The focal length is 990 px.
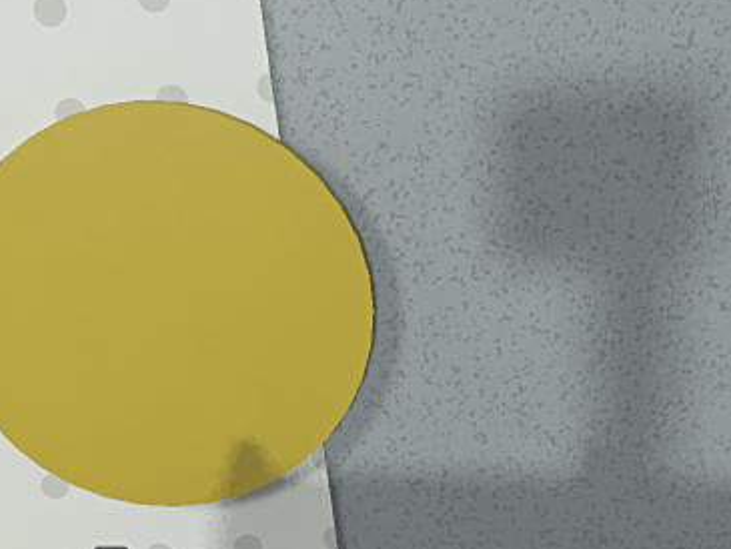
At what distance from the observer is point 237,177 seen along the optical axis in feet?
0.662

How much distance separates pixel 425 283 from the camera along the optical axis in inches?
8.52

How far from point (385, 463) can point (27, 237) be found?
0.095 m

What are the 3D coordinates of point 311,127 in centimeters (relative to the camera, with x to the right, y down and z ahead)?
(-1.1, -3.0, 20.5)

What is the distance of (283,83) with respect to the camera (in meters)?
0.202

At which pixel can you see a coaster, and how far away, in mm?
(159, 303), 210 mm

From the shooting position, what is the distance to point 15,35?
0.195 meters

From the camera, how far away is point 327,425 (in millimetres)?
220

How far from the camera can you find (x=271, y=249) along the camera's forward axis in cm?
20.7

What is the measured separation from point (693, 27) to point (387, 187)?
0.223ft

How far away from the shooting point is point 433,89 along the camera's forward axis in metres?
0.203

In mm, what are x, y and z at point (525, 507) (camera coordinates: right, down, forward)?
(37, 54, 235)

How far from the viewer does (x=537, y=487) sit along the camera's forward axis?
0.765ft
